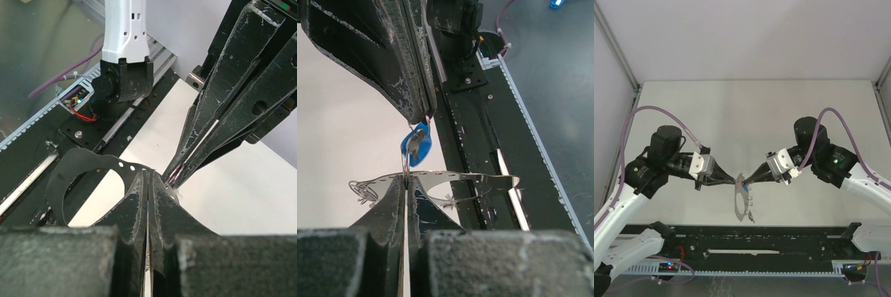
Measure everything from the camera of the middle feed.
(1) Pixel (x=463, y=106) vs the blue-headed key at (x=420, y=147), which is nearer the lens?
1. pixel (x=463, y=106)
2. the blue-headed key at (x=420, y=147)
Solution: 2
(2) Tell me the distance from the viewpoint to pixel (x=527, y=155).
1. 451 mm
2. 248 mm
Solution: 1
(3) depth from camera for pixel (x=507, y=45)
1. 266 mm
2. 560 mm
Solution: 2
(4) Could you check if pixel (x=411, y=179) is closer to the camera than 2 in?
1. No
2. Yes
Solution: 1
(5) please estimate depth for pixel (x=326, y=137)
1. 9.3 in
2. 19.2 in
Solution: 2
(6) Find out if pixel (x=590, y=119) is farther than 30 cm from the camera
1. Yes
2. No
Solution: 1
